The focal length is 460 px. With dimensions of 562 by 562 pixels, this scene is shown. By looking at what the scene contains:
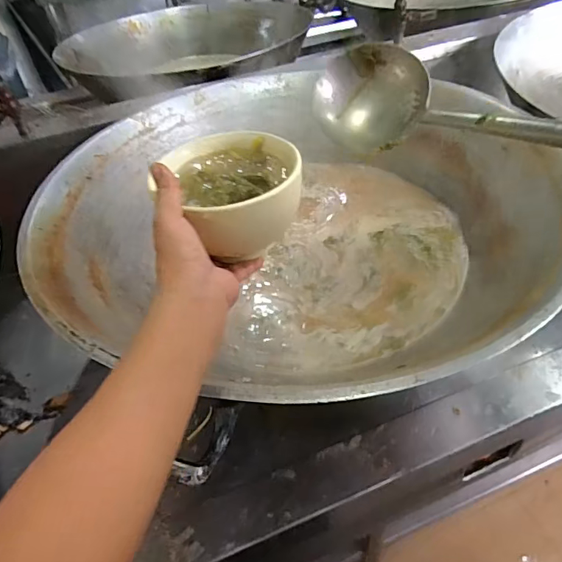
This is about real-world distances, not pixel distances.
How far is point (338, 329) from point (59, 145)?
697mm

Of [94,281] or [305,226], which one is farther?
[305,226]

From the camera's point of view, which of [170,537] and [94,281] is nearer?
[170,537]

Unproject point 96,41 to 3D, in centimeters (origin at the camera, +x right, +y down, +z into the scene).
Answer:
(-51.8, -67.3, 133.5)

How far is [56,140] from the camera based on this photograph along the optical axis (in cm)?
94.5

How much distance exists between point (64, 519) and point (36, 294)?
340 mm

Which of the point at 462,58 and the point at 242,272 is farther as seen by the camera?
the point at 462,58

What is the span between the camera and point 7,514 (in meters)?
0.251

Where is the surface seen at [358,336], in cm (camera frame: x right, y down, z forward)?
(10.7, 7.6, 62.9)

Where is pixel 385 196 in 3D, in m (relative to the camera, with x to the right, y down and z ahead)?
(0.198, -0.159, 0.866)

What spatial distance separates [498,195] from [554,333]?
9.53 inches

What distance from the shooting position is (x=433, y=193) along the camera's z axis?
2.823 ft

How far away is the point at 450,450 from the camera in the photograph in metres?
0.603

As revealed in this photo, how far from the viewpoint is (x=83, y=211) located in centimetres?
74.2

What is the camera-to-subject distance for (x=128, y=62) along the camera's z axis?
1.397 meters

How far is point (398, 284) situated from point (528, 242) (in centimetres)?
18.8

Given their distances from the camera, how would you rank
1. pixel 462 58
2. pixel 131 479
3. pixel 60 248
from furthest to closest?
pixel 462 58 → pixel 60 248 → pixel 131 479

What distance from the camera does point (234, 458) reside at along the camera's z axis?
2.152ft

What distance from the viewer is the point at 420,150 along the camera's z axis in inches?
33.72

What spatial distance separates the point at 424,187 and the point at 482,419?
446 mm

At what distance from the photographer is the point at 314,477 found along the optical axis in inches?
23.37

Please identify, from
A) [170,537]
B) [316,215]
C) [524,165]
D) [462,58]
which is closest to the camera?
[170,537]

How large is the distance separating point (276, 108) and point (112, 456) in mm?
841
